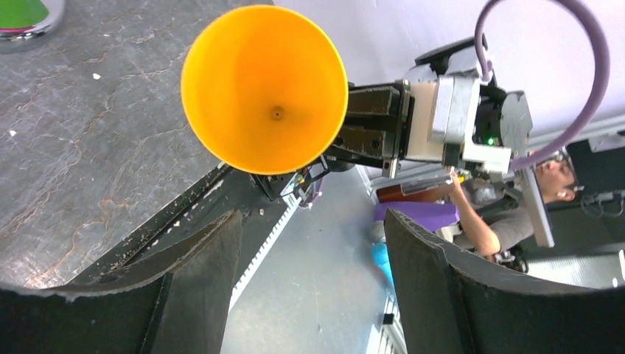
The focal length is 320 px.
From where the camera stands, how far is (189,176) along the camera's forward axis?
394 millimetres

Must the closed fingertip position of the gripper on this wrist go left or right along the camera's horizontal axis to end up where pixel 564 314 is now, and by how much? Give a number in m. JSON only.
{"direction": "right", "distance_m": 0.038}

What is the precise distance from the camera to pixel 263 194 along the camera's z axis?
49.7cm

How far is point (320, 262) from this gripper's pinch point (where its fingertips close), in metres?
0.456

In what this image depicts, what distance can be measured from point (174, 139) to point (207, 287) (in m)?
0.328

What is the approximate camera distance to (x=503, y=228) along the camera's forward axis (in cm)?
130.1

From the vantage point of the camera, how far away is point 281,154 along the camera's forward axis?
0.597 ft

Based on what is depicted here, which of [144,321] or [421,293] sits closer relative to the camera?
[144,321]

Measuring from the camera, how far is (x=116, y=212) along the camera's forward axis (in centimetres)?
31.1

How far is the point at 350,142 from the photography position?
0.262 m

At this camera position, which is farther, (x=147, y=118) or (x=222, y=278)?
(x=147, y=118)

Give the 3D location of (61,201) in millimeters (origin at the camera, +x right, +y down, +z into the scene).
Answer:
(-223, 20, 275)

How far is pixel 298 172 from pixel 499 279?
52.1cm

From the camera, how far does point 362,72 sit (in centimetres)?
76.4

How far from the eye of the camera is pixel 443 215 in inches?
30.16

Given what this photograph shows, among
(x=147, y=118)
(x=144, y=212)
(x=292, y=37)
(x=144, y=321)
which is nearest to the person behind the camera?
(x=144, y=321)

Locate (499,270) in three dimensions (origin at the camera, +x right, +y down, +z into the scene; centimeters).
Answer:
(4.8, 2.4, 8.3)

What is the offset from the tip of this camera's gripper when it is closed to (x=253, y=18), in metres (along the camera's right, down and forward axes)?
(-0.030, -0.099, 0.011)

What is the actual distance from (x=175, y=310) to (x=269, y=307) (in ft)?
1.312

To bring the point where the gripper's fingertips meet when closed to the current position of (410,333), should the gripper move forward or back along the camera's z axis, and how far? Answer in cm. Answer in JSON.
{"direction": "back", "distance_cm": 3.8}

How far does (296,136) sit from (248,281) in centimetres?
29.8

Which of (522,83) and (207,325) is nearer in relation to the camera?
(207,325)

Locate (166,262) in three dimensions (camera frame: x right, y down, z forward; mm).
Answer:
(-41, 23, 87)

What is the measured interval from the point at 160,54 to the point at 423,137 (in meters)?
0.345

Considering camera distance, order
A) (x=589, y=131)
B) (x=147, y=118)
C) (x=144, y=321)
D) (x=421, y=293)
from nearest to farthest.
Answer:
(x=144, y=321)
(x=421, y=293)
(x=147, y=118)
(x=589, y=131)

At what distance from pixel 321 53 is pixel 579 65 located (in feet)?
2.265

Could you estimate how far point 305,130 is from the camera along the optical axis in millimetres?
189
